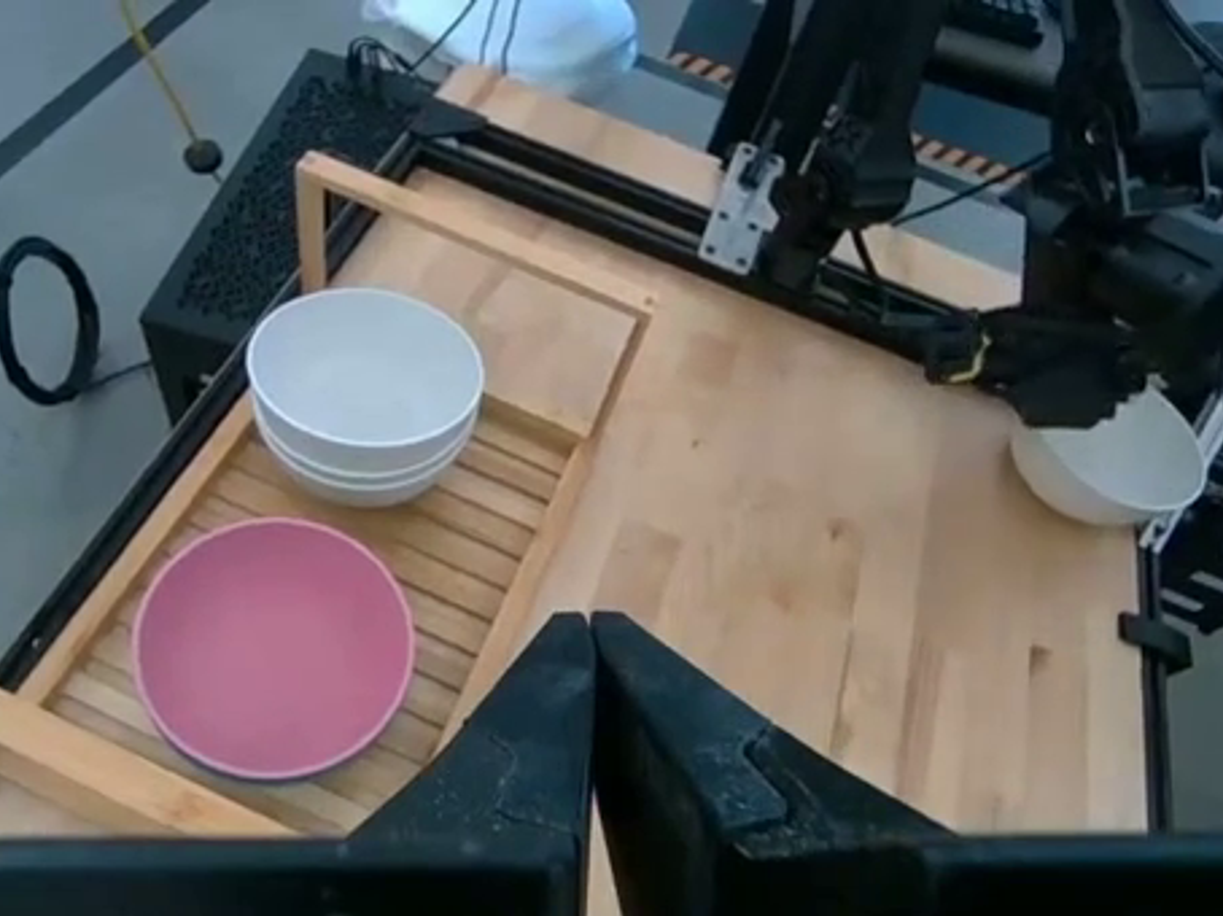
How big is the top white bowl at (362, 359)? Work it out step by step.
True span ~ 15.0 cm
Edge pixels: (251, 381), (483, 381)
Span in the image = 483 - 251 = 232 px
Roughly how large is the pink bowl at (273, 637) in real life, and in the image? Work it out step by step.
True span ~ 14.9 cm
Edge pixels: (136, 649), (413, 649)
Span in the image = 413 - 136 = 277 px
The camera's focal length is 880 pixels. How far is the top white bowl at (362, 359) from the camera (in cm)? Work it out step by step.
Depth = focal length * true span / span in the image = 880 * 15.0 / 232 = 56.9 cm
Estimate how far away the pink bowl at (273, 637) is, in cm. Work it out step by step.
Depth = focal length * true span / span in the image = 880 * 14.9 / 277 = 47.3 cm
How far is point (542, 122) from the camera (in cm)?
89.0
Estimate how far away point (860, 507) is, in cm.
71.8
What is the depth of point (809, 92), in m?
0.722
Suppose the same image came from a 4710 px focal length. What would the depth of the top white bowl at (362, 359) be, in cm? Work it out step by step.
Depth = focal length * true span / span in the image = 4710 * 15.0 / 232 = 304.5 cm
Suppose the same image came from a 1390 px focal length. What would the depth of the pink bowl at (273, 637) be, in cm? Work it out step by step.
Depth = focal length * true span / span in the image = 1390 * 14.9 / 277 = 74.8 cm
